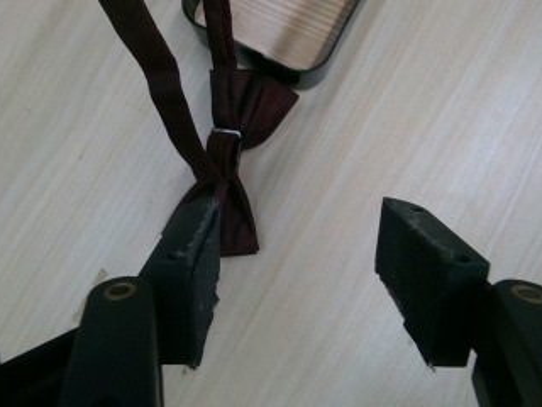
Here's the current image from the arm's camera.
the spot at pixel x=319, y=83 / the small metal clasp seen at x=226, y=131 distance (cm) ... 6.9
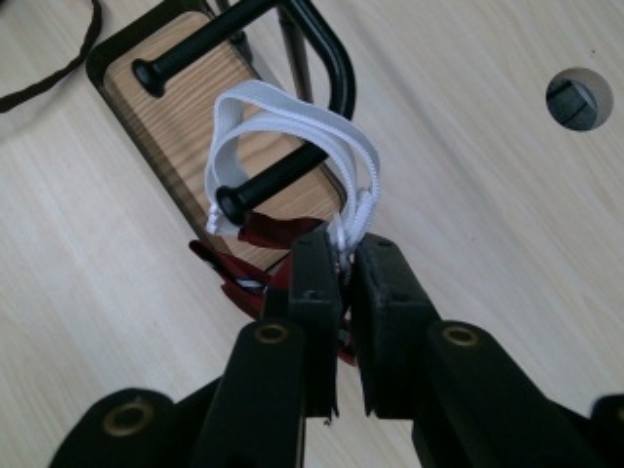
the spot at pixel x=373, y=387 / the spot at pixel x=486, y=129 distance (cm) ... 28.8
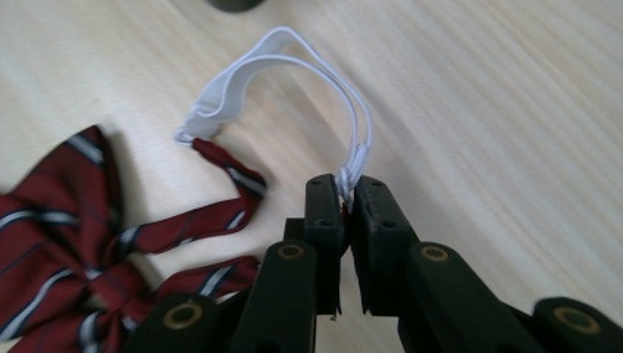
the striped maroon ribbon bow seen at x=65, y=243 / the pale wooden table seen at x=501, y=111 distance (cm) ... 19.3
